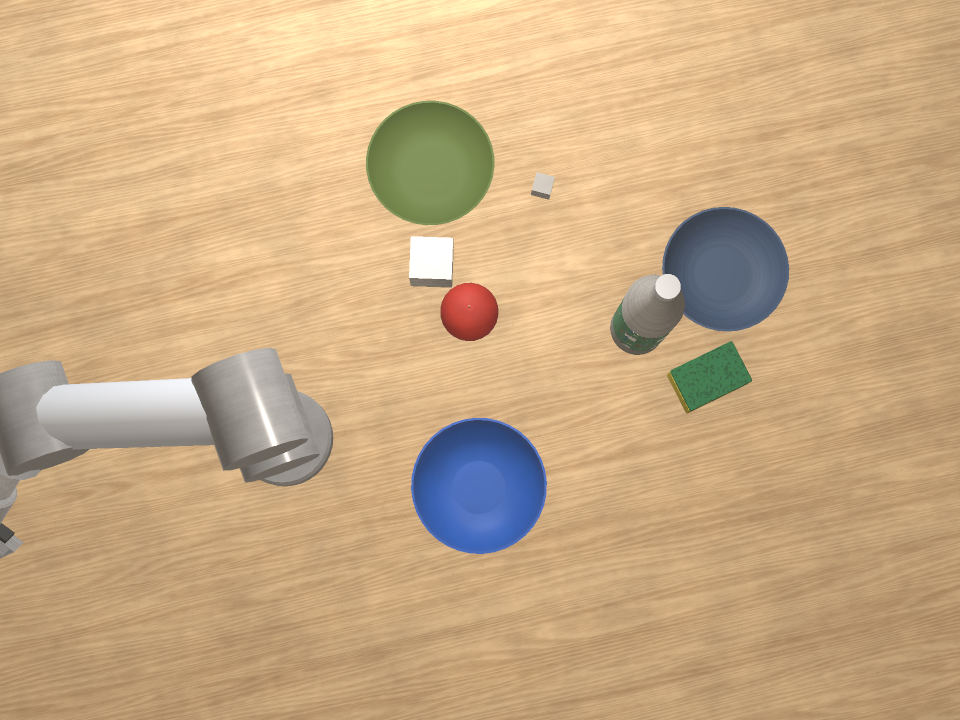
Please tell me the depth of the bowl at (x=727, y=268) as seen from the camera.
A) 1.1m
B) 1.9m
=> B
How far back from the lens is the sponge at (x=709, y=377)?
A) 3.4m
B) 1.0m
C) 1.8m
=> C
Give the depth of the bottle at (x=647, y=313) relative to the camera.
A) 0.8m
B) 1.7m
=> B
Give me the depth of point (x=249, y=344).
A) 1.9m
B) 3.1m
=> A
